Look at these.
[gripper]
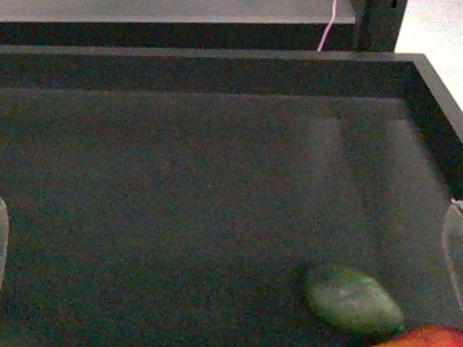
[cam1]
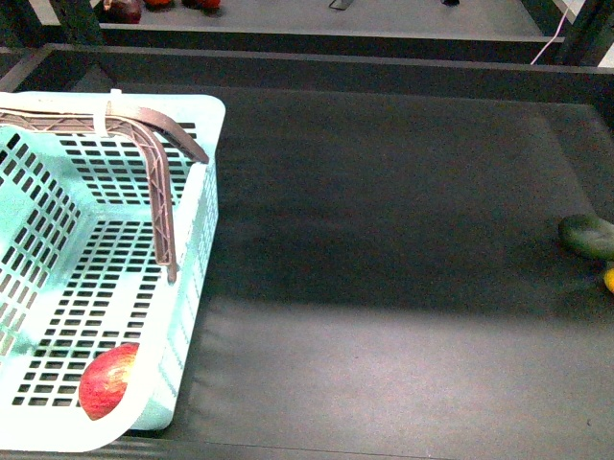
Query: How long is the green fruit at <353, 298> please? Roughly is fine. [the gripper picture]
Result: Approx. 9 centimetres.
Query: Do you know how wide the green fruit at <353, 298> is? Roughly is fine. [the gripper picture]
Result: Approx. 6 centimetres.
